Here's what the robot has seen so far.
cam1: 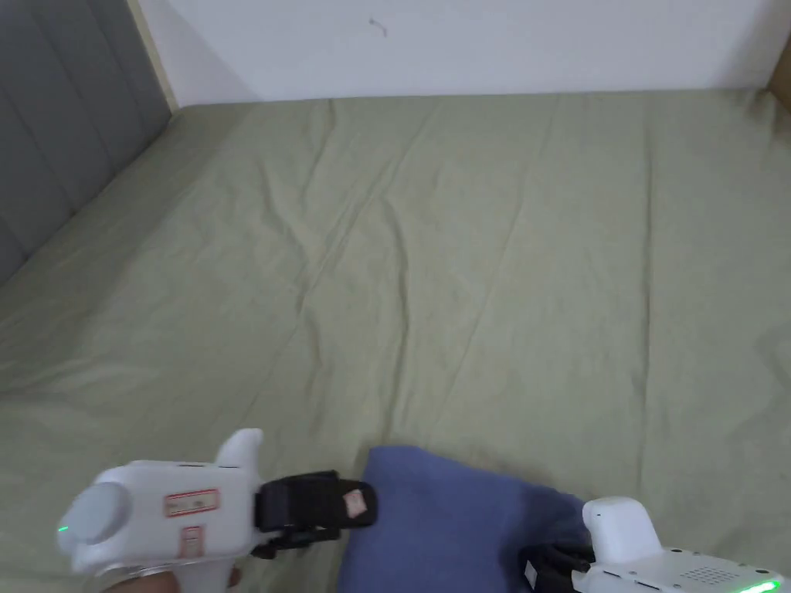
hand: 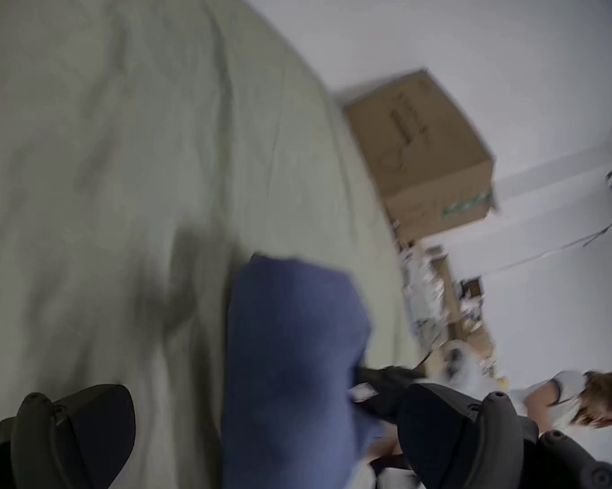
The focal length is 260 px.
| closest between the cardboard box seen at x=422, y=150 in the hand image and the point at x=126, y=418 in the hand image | point at x=126, y=418 in the hand image |
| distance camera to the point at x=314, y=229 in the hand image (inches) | 12.5 |
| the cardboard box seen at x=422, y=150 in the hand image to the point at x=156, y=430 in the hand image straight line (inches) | 43.1 |
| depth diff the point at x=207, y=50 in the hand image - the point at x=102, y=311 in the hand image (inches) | 6.5 |
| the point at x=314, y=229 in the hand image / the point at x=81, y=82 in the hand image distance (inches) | 11.1 |
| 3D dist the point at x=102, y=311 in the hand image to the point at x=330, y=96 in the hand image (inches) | 49.6 |
